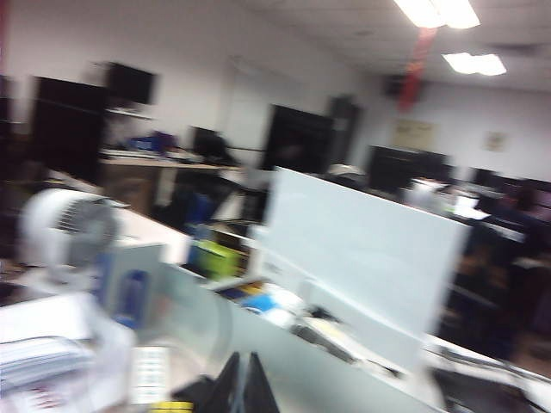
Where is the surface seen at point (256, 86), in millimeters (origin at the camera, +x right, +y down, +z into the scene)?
(-314, -1590, 5241)

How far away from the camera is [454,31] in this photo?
4486 millimetres

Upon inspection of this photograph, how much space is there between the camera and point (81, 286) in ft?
3.487

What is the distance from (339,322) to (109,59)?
3927 mm

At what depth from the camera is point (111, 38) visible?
3.895 metres

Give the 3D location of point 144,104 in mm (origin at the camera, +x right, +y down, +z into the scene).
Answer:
(-1419, -1050, 4094)

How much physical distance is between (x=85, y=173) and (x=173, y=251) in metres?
0.442

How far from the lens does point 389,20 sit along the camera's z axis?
4.534 meters

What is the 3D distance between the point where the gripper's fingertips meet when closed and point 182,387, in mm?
819

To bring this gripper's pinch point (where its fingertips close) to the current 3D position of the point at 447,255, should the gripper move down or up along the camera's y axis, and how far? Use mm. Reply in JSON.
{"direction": "down", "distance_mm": 58}

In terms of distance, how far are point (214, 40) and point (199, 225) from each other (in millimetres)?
4149

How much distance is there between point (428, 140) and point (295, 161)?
276.2 centimetres

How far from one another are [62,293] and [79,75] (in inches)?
133.59

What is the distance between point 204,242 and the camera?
1.193m

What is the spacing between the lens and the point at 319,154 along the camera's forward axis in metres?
4.609

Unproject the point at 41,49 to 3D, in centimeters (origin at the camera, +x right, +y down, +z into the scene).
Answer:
(-212.7, -139.0, 349.6)

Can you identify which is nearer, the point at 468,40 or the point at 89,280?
the point at 89,280

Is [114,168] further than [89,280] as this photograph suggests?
Yes

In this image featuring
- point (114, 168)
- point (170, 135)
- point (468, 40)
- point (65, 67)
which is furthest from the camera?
point (468, 40)

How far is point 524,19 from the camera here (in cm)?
385.9

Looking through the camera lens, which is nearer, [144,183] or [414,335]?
[414,335]

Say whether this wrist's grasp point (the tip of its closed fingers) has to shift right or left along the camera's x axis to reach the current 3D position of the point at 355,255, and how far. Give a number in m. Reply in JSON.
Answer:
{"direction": "right", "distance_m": 0.179}

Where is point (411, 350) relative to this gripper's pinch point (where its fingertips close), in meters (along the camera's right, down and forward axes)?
(0.271, 0.253, 0.689)

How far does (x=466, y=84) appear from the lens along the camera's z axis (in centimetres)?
585.7

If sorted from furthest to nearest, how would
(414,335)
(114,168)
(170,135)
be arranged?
(170,135) → (114,168) → (414,335)

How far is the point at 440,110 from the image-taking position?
6062mm

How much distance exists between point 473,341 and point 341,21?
12.890 feet
